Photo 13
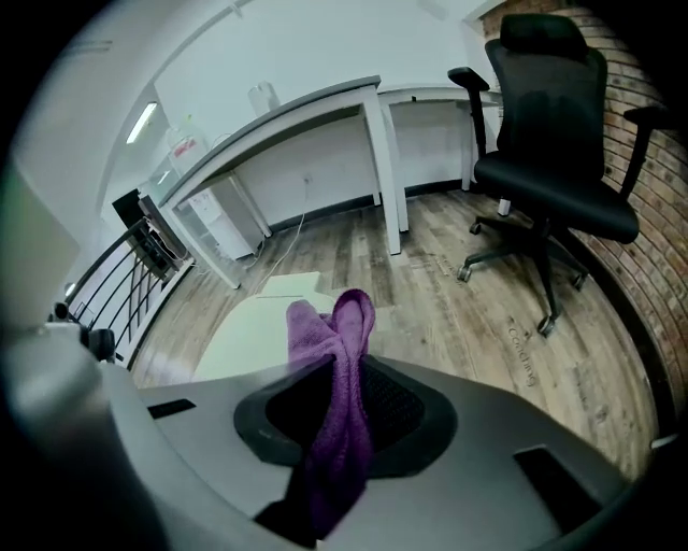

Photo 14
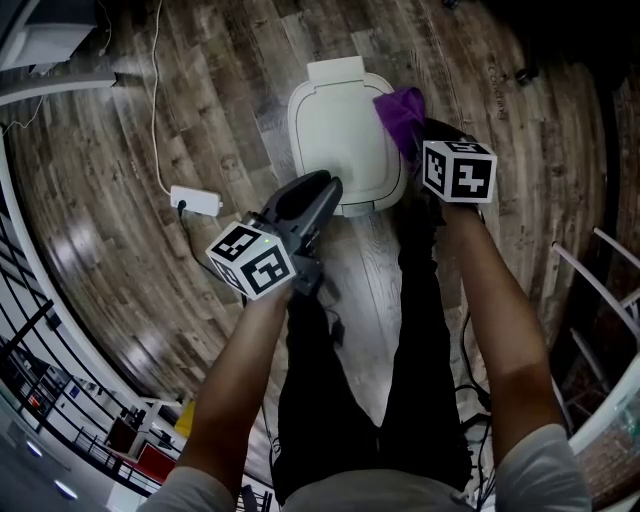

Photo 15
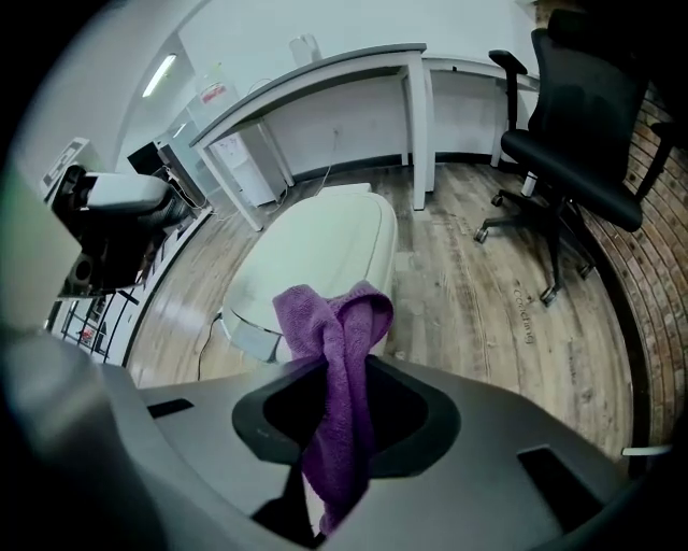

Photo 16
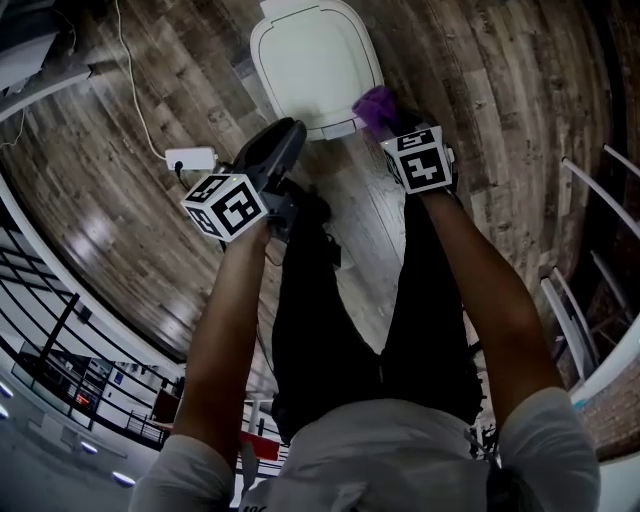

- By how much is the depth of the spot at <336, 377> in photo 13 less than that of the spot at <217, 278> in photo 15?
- 84.2 cm
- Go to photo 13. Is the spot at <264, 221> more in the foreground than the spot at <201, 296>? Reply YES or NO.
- NO
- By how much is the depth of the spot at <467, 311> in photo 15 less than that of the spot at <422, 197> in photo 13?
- 76.6 cm
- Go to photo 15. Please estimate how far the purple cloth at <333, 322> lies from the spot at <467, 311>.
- 55.5 cm
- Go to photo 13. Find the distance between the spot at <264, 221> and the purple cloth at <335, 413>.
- 172.5 cm
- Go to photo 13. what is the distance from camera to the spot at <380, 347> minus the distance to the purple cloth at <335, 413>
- 43.2 cm
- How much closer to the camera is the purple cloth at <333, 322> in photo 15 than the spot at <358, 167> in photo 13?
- 104.4 cm
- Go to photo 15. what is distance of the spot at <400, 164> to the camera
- 121.9 cm
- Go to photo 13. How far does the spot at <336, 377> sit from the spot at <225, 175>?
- 160.7 cm
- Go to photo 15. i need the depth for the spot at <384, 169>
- 122.4 cm
